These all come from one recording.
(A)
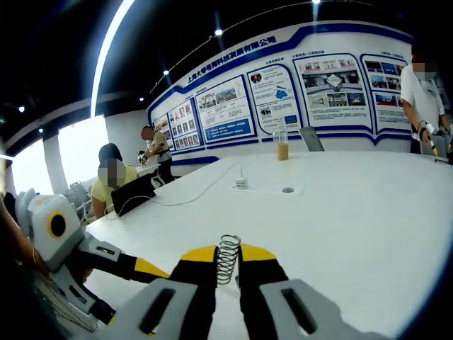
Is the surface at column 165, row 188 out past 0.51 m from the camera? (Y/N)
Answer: Y
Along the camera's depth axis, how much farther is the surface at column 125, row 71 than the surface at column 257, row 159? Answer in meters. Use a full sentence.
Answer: The depth offset of the surface at column 125, row 71 relative to the surface at column 257, row 159 is 1.15 m.
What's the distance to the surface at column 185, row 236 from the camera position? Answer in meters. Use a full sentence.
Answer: The surface at column 185, row 236 lies at roughly 0.33 m from the camera.
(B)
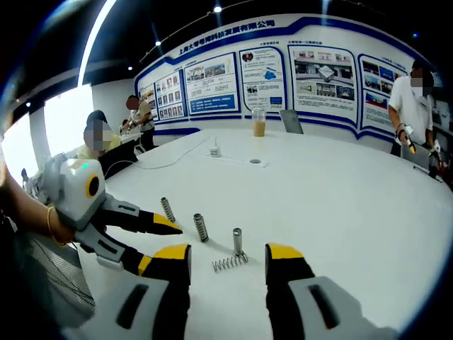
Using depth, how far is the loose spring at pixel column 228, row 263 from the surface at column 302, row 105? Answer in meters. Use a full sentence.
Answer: The segment joining the loose spring at pixel column 228, row 263 and the surface at column 302, row 105 has a length of 2.13 m.
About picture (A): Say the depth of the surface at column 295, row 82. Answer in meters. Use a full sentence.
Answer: From the lens, the surface at column 295, row 82 is about 1.61 m away.
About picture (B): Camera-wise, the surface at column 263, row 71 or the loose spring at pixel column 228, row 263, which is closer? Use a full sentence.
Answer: In the comparison between the surface at column 263, row 71 and the loose spring at pixel column 228, row 263, the closer to the camera is the loose spring at pixel column 228, row 263.
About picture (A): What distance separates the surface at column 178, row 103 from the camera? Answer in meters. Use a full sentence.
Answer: The depth at the surface at column 178, row 103 is 3.09 m.
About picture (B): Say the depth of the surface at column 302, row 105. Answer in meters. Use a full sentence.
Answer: The depth of the surface at column 302, row 105 is 1.72 m.
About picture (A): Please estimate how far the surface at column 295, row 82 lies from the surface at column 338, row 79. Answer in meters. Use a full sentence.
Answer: The surface at column 338, row 79 lies at a distance from the surface at column 295, row 82 of about 0.64 m.
